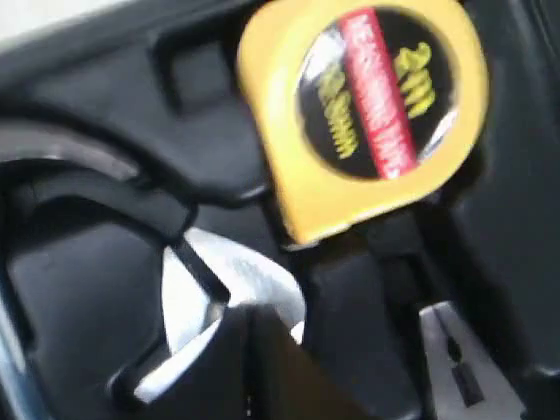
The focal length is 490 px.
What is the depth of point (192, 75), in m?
0.135
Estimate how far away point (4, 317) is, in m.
0.122
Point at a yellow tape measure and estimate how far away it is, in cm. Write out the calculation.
Position in the image: (367, 92)
Endpoints: (260, 131), (484, 60)
Apparent size = √((484 - 260)² + (131 - 60)²) = 235 px
True size ≈ 6.2 cm
Distance = focal length · true size / apparent size = 490 · 6.2 / 235 = 12.9 cm
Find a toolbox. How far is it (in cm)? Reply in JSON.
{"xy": [138, 79], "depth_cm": 12.7}
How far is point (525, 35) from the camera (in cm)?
13.6
